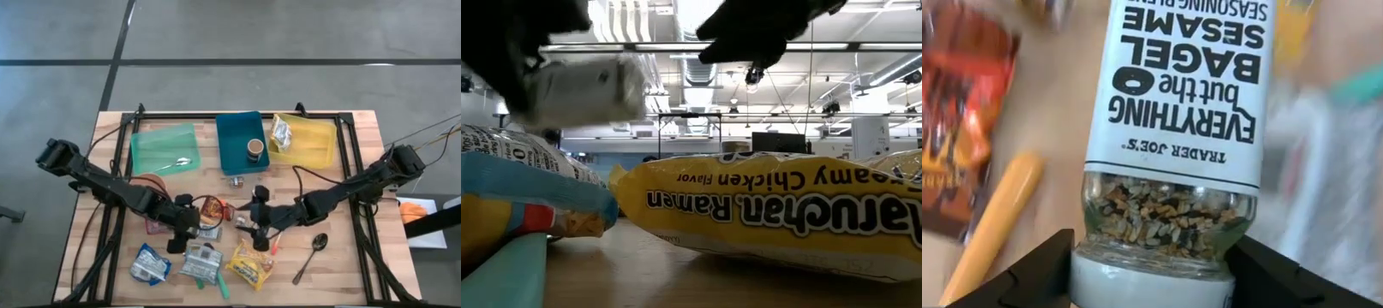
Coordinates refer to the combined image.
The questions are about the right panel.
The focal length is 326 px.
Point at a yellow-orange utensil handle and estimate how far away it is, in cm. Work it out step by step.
Position in the image: (993, 226)
Opposite edges: (978, 224), (1006, 239)
Size in pixels = √((1006 − 978)² + (239 − 224)²) = 32 px
Physical size ≈ 1.6 cm
Depth = focal length × physical size ÷ size in pixels = 326 × 1.6 ÷ 32 = 16.3 cm
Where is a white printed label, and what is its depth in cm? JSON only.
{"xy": [1169, 151], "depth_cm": 7.4}
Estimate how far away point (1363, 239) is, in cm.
15.2
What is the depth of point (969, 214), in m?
0.18
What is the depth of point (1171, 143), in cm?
7.5
